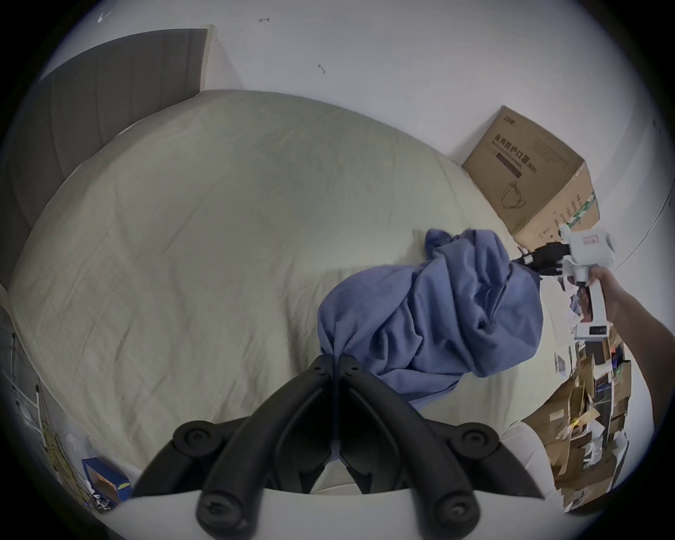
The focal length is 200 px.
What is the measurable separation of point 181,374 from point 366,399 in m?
0.154

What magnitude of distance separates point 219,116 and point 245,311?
560 millimetres

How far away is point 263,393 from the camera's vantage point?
5.34 inches

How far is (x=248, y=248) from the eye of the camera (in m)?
0.202

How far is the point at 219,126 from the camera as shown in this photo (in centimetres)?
34.1

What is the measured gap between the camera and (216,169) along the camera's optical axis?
25.5 cm

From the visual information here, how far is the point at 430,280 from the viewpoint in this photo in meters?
0.182

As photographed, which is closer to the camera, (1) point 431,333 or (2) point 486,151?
(1) point 431,333

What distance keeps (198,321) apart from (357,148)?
50.1cm

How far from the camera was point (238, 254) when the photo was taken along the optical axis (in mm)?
195

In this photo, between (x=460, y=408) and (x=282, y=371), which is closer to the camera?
(x=282, y=371)

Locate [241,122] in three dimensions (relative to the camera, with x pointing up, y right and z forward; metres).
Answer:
(0.376, -0.245, 0.376)

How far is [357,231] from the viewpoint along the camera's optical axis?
270mm

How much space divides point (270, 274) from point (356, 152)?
0.392 meters

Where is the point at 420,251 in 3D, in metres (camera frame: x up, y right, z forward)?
(0.030, 0.130, 0.296)

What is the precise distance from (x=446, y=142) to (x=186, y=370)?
1.306 metres

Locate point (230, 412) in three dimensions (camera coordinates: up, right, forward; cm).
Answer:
(-11.2, -8.5, 11.7)

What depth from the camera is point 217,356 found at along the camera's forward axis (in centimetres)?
13.8

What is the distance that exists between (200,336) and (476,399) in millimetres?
328

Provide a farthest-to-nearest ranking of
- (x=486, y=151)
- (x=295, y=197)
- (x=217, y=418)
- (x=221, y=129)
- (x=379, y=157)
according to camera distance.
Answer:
1. (x=486, y=151)
2. (x=379, y=157)
3. (x=221, y=129)
4. (x=295, y=197)
5. (x=217, y=418)

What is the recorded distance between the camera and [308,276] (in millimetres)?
207

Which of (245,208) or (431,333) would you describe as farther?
(245,208)

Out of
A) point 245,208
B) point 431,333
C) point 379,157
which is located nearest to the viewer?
point 431,333
